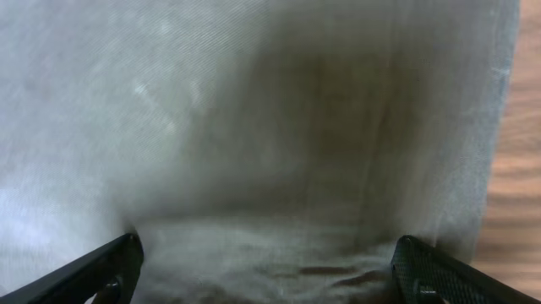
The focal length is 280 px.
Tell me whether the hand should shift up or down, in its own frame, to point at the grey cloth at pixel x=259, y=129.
up

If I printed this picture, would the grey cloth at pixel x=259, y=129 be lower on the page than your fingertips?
no

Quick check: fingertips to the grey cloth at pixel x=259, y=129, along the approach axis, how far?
1.2 cm

